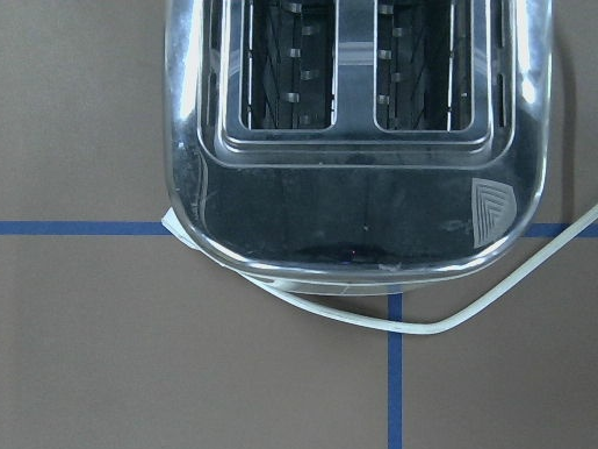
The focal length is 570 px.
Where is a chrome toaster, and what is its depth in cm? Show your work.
Pixel: (359, 129)
Edges: (166, 160), (547, 160)
Span in the image = 547 − 166 = 381 px
Real span ≈ 14.9 cm
Distance from the camera = focal length × real span / span in the image = 570 × 14.9 / 381 = 22.3 cm
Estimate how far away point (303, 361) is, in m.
0.396
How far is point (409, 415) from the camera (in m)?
0.391
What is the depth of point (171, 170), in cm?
22.3
